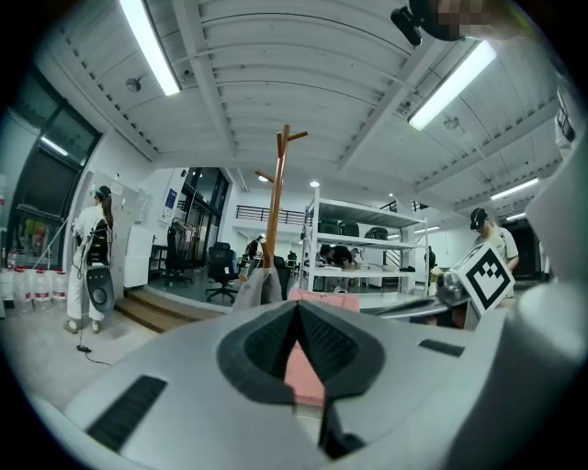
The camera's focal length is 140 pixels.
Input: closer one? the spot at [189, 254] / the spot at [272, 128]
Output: The spot at [272, 128]
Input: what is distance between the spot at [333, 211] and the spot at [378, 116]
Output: 1.30 m
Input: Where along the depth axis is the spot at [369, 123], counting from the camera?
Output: 1.30 m
